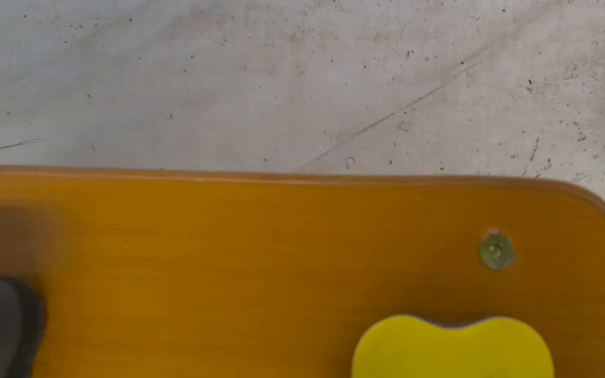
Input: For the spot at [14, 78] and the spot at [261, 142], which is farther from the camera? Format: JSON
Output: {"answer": "spot at [14, 78]"}
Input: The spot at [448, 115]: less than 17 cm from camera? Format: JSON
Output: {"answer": false}
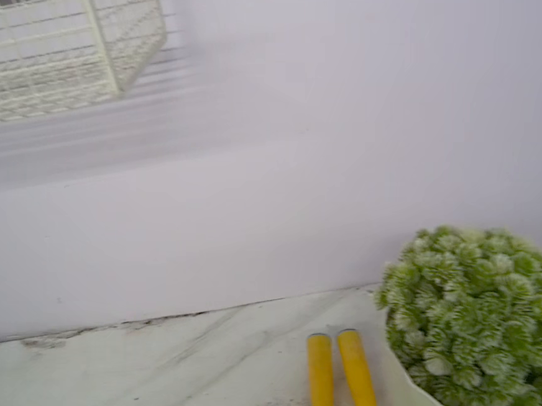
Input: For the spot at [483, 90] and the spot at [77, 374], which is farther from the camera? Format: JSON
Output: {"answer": "spot at [77, 374]"}
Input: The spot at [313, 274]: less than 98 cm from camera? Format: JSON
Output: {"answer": true}
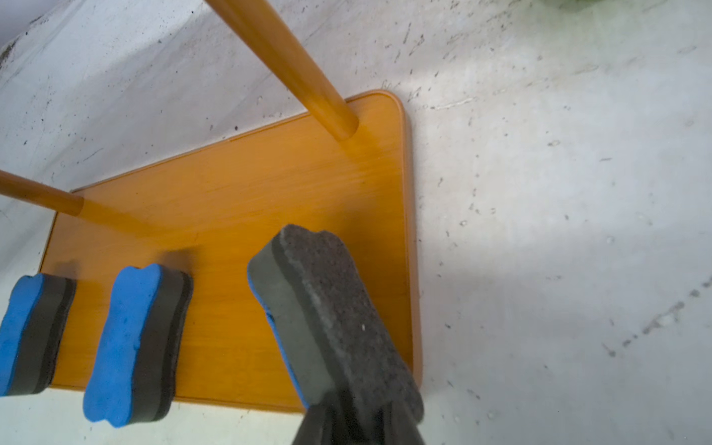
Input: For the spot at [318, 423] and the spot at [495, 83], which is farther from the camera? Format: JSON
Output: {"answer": "spot at [495, 83]"}
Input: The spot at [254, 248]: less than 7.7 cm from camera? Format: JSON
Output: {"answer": false}
